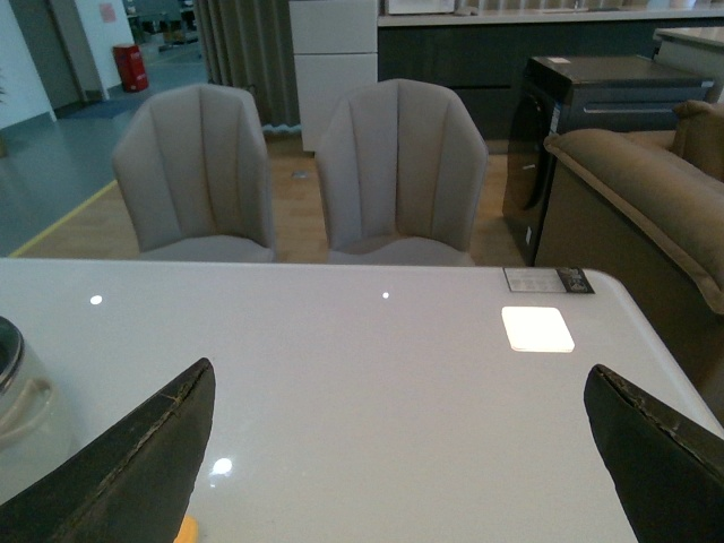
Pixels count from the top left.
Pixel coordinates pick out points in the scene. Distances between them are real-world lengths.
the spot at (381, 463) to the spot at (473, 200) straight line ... 862 millimetres
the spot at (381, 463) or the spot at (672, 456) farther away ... the spot at (381, 463)
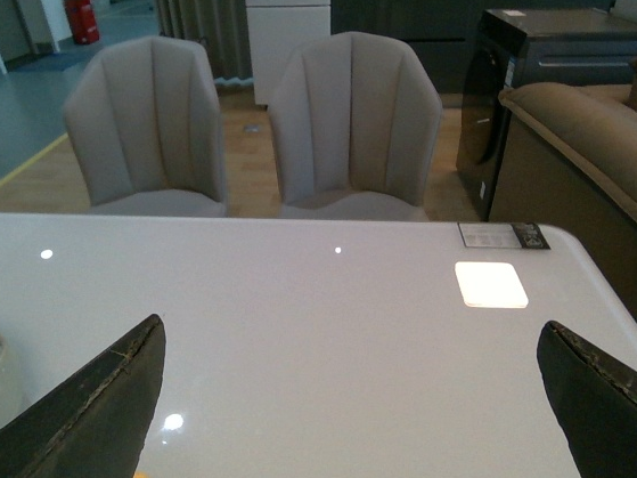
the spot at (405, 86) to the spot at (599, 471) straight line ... 1158 millimetres
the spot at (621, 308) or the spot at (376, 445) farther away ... the spot at (621, 308)
